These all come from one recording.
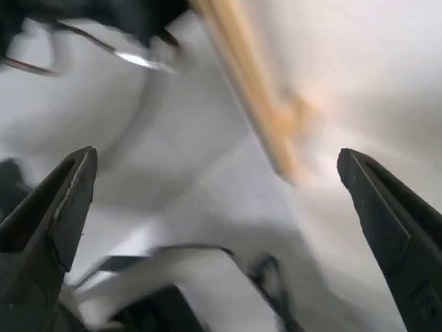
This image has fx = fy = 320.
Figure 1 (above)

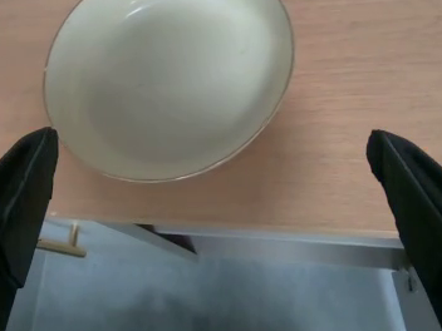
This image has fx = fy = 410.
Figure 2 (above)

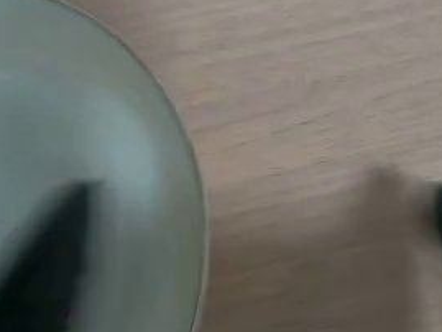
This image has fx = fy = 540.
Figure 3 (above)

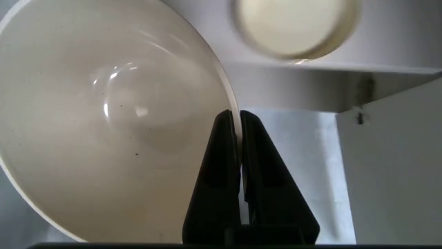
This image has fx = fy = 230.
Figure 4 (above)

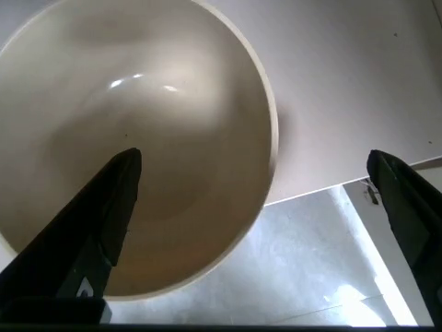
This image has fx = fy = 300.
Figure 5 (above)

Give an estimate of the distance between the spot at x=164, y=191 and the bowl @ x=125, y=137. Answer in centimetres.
I get 4.1 cm.
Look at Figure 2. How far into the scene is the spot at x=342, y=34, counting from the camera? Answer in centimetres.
About 23.1 cm.
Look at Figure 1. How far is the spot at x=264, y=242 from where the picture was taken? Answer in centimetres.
Depth: 77.4 cm.
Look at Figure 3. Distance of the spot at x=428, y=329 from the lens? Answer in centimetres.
About 12.8 cm from the camera.
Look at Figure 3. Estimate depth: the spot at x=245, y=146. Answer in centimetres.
Its depth is about 14.8 cm.
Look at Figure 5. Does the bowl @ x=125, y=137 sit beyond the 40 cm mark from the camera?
Nope.
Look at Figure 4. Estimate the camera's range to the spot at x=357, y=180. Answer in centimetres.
Roughly 50.4 cm from the viewpoint.
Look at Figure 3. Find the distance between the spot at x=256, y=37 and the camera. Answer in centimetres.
15.6 cm.
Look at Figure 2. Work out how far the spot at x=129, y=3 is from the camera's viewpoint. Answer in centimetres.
Around 25.2 cm.
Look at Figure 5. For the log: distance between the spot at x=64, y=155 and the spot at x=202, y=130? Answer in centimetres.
Close to 8.5 cm.
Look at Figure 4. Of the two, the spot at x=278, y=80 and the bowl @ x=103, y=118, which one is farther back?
The spot at x=278, y=80 is deeper.
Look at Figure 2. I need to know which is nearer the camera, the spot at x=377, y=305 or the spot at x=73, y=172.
The spot at x=73, y=172 is closer.
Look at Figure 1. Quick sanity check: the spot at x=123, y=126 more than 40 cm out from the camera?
Yep.
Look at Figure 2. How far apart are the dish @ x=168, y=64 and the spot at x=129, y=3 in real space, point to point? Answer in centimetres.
About 4.9 cm apart.
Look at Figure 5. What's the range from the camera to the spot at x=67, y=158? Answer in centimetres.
Looks like 18.6 cm.
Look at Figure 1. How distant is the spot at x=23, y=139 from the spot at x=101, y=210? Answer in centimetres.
Just about 27.8 cm.
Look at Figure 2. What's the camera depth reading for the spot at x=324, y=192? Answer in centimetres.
About 20.4 cm from the camera.
